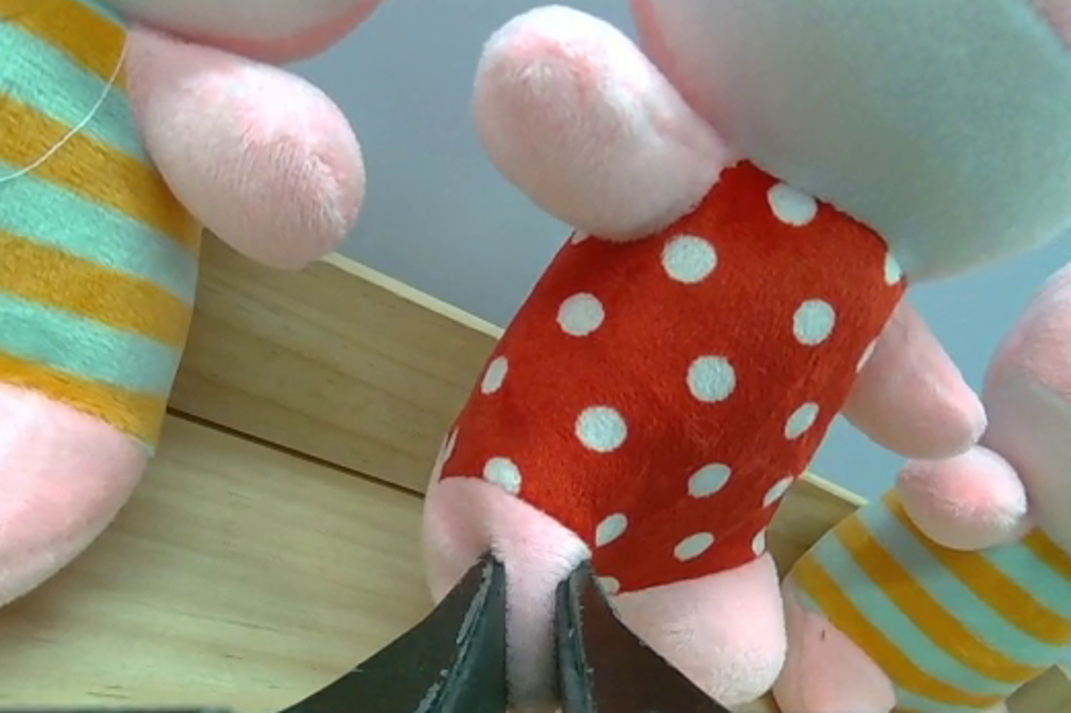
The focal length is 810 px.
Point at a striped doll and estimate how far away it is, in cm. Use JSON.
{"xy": [85, 136], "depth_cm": 11.9}
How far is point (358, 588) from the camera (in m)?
0.191
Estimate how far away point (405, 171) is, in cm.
31.7
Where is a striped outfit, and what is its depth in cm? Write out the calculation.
Position in the image: (956, 625)
Edges: (871, 503), (1026, 681)
Span in the image = √((1026 - 871)² + (681 - 503)²) = 236 px
True span ≈ 6.9 cm
Depth = focal length × true span / span in the image = 810 × 6.9 / 236 = 23.7 cm
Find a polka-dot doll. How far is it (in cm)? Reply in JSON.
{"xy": [806, 146], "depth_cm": 12.2}
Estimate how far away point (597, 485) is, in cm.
13.5
